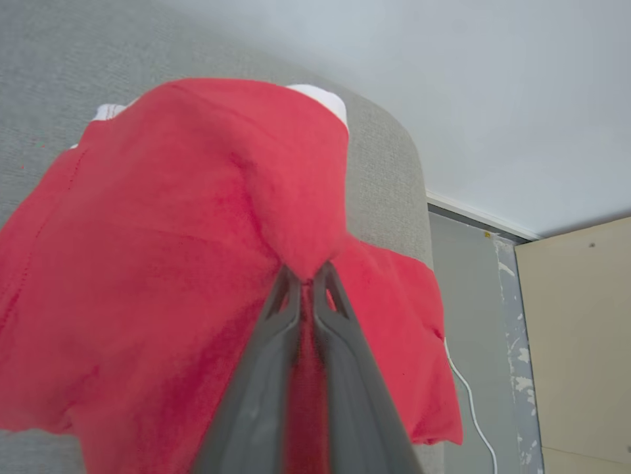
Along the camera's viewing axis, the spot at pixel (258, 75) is 29.2 centimetres out.
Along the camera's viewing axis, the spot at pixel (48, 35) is 21.0 centimetres out.
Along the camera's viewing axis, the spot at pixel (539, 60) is 44.4 centimetres out.
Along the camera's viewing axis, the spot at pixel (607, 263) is 72.7 centimetres out.
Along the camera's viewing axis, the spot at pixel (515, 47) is 43.2 centimetres out.
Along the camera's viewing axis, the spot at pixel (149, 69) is 23.7 centimetres out.
